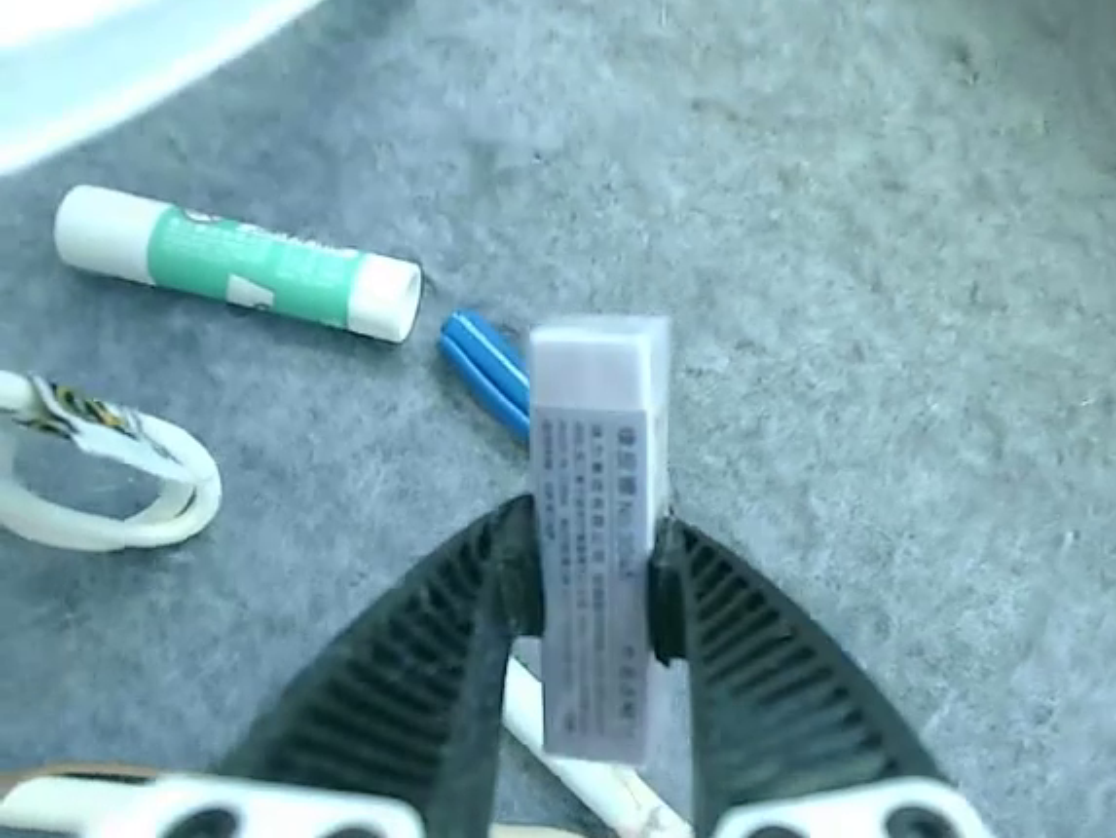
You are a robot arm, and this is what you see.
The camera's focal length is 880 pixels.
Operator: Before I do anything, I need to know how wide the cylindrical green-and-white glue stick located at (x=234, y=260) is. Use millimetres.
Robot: 19 millimetres
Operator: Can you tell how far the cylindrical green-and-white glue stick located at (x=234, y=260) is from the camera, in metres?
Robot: 0.20 metres
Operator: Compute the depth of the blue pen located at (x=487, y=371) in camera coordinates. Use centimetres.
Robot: 21 centimetres
